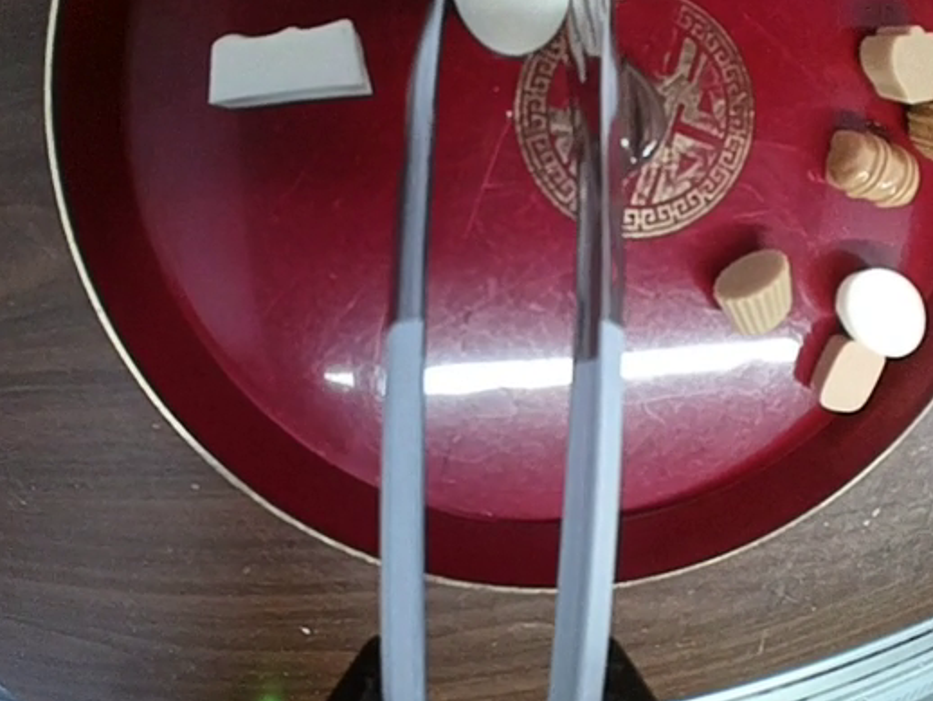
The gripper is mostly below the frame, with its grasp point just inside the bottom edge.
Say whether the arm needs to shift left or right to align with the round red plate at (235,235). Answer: Should be left.
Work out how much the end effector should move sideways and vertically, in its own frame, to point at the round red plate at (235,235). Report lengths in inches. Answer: The gripper should go 2.7 inches to the left and 2.1 inches up.
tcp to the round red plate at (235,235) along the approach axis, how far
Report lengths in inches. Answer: About 3.5 inches, forward only.
